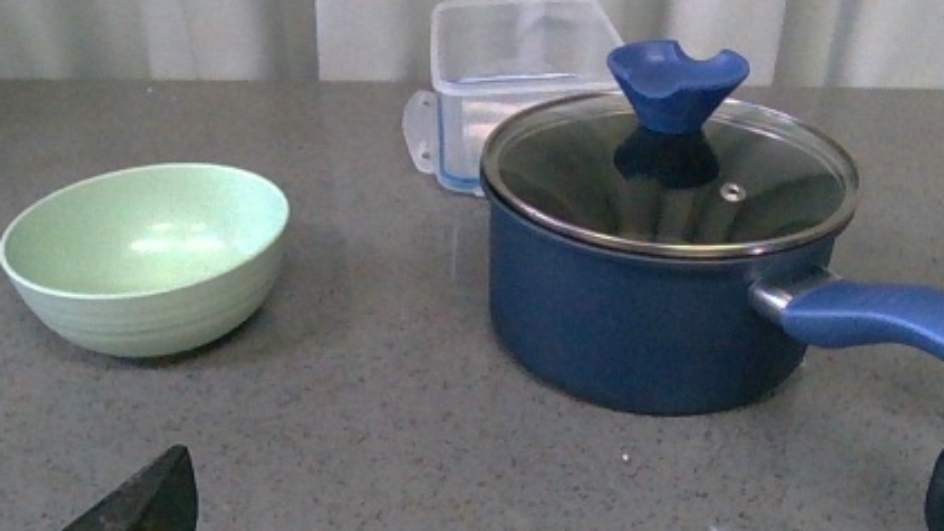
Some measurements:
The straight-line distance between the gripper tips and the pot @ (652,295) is 26.4 centimeters.
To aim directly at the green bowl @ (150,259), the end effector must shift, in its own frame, down.
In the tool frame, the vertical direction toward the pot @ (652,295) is down.
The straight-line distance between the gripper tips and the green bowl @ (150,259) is 42.9 centimeters.
